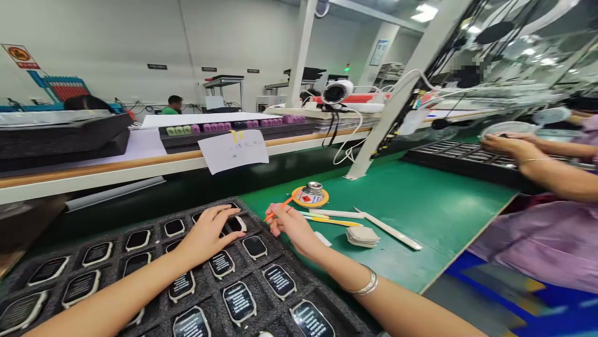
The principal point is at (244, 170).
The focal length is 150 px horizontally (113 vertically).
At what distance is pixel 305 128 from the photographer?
0.377 m

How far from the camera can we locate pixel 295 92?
0.713 metres

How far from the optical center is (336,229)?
14.06 inches

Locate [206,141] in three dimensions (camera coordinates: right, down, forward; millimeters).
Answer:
(-70, -71, 278)

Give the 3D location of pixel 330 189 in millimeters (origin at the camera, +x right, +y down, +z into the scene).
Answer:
(304, 91, 527)

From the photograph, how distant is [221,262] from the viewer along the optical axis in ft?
0.866

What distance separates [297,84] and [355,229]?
78.4cm

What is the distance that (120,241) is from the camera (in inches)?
12.07

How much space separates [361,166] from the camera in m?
0.562

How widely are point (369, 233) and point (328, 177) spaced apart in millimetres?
337

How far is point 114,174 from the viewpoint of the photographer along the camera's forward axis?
0.245m

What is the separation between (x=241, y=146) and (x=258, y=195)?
330 mm

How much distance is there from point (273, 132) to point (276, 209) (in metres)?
0.211

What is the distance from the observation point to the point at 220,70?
273.8 cm

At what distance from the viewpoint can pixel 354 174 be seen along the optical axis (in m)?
0.587

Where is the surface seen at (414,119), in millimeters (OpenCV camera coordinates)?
(502, -200, 441)

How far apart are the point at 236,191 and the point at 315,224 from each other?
59.3 cm

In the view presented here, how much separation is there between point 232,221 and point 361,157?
0.549 meters
